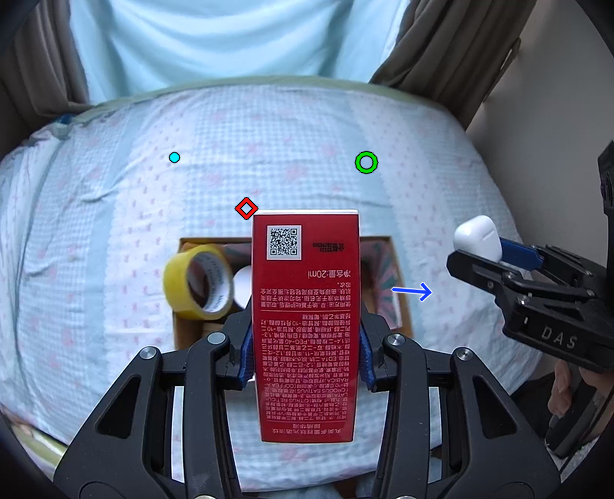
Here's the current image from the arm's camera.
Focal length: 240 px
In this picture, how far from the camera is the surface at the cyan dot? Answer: Along the camera's viewing axis, the surface at the cyan dot is 447 millimeters out.
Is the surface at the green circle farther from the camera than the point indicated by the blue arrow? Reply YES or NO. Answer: YES.
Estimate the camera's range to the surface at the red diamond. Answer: Along the camera's viewing axis, the surface at the red diamond is 427 millimeters out.
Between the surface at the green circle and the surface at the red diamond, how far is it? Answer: From the surface at the red diamond to the surface at the green circle it is 294 millimeters.
